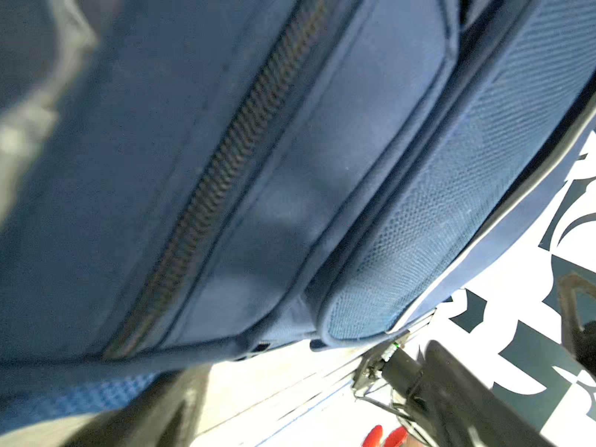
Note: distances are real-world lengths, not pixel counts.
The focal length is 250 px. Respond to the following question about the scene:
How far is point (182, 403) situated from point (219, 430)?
17.9cm

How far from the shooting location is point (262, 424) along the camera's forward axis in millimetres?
271

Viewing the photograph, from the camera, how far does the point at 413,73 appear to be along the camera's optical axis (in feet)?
0.18

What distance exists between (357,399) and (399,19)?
1.902ft

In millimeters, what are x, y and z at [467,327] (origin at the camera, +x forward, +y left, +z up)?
(658, -458, -262)

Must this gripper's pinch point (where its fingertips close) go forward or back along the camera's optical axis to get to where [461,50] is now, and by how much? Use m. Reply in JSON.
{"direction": "back", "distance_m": 0.038}

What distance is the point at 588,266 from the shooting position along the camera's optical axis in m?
0.51

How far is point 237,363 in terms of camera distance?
20.2 cm

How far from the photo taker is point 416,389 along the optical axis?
418mm

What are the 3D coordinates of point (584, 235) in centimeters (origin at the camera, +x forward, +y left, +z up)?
(52.1, -63.7, -2.5)

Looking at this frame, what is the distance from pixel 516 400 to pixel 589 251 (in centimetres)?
36.1

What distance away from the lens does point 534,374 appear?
56.2cm

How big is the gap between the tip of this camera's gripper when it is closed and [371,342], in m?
0.07

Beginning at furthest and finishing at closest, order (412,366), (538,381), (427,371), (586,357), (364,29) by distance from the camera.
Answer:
(538,381) > (412,366) > (586,357) > (427,371) > (364,29)

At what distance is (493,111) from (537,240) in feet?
2.39

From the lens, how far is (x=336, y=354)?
0.33m

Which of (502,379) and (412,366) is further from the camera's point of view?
(502,379)

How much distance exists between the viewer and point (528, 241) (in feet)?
1.92

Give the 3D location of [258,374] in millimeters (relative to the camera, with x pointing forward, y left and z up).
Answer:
(229, 34, -125)

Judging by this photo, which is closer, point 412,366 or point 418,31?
point 418,31

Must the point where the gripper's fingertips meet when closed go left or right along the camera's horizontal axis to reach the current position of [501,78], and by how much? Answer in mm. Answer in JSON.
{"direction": "right", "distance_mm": 49}

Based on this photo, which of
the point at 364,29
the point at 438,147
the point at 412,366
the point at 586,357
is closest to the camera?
the point at 364,29

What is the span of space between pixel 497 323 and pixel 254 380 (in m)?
0.68

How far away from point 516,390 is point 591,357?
51.6 centimetres

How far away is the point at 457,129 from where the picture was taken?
6.6cm

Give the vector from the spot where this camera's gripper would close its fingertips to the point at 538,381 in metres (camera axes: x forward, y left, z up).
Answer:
(0.462, -0.550, -0.293)

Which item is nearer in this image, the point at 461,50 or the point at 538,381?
the point at 461,50
